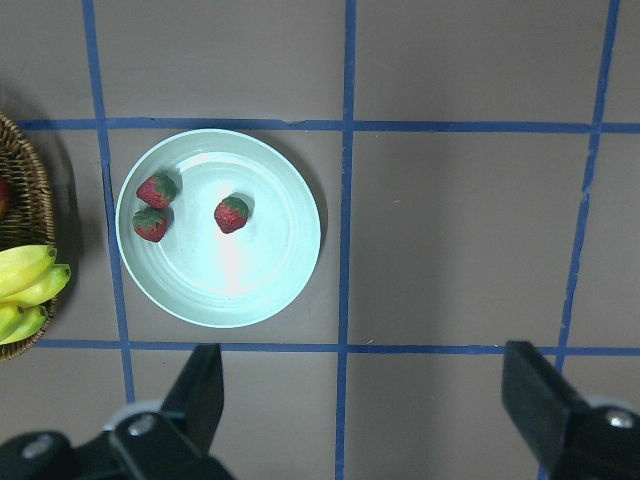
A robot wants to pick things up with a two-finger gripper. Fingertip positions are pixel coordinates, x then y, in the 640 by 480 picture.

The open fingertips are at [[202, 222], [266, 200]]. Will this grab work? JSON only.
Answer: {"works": true}

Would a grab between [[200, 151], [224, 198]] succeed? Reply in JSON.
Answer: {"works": false, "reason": "finger_hits_object"}

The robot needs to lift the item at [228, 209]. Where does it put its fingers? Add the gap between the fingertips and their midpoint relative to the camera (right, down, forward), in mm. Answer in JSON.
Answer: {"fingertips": [[214, 192], [254, 230]], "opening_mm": 53, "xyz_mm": [-92, -27, 463]}

